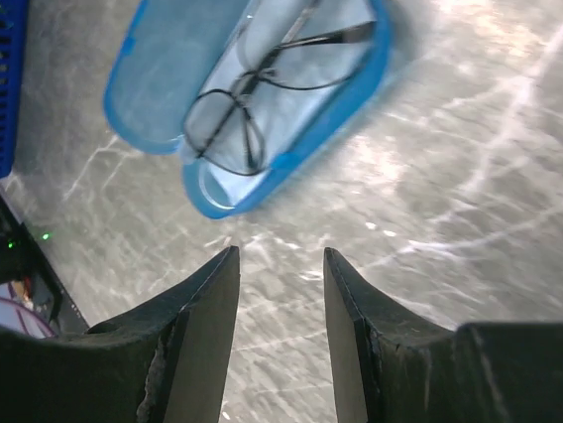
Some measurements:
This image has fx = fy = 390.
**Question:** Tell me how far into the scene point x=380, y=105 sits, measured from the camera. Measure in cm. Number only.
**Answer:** 18.8

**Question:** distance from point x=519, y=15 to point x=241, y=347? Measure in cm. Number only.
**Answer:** 26.4

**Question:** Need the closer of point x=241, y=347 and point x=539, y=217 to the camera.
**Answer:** point x=539, y=217

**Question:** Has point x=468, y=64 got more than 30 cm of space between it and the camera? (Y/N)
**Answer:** N

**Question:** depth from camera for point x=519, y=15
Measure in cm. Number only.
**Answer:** 14.6

